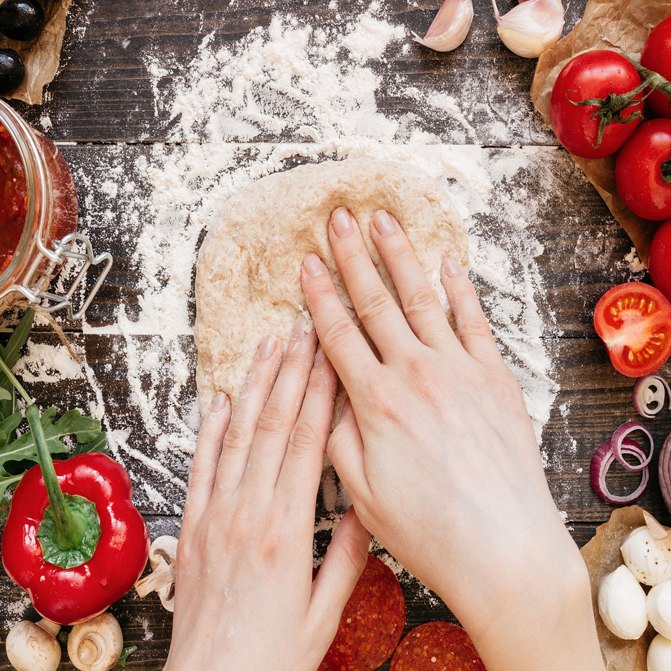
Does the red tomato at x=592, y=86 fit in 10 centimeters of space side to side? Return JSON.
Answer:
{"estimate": true}
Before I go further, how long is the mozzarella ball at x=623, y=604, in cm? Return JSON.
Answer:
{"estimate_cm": 3.9}
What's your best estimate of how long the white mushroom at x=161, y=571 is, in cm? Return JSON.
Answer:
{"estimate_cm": 3.8}
